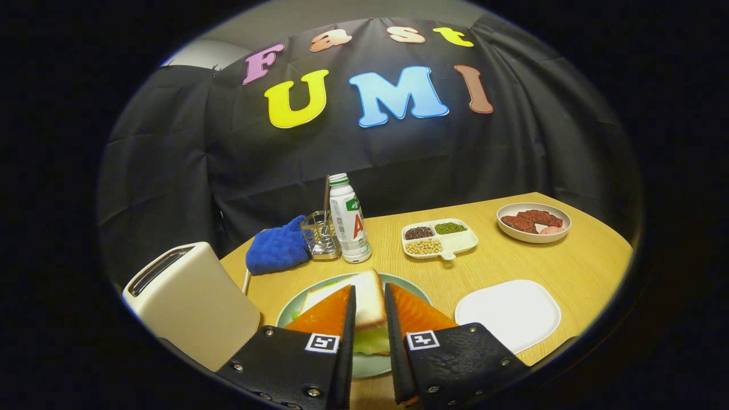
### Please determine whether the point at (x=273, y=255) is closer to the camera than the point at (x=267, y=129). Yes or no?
yes

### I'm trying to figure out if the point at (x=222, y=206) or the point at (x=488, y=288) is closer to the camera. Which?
the point at (x=488, y=288)

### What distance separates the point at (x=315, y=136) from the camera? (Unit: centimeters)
65.9 centimetres

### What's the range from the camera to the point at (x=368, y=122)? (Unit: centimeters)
62.5 centimetres

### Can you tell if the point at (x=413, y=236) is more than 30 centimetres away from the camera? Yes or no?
yes

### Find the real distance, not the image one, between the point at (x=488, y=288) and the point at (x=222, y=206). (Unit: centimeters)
114.5 centimetres

